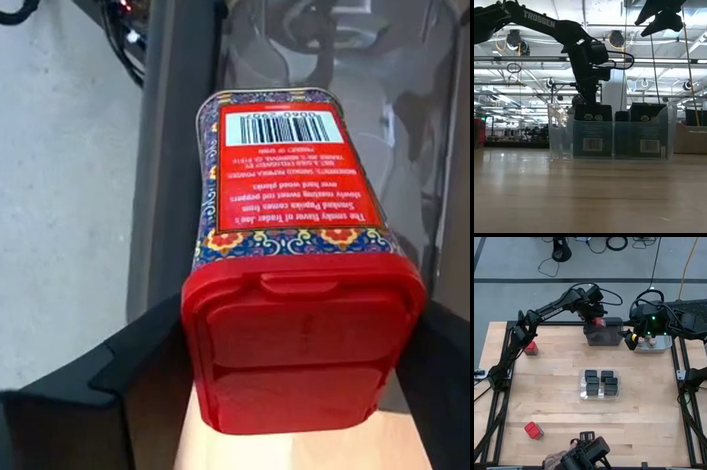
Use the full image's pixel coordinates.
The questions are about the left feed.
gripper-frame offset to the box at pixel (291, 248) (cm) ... 0 to the left, 3 up, 2 back
